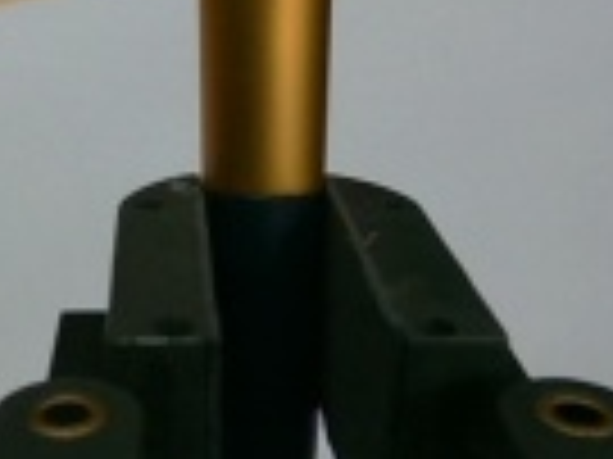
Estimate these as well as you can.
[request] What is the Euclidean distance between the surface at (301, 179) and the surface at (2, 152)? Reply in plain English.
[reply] Close to 0.27 m.
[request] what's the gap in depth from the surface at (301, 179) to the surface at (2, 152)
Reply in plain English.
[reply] Depth difference is 0.25 m.
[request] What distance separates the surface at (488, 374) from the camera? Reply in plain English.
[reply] Looks like 0.08 m.
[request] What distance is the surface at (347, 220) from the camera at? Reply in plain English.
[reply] It's about 0.09 m away.
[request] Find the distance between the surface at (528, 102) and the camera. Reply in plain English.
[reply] Its depth is about 0.45 m.
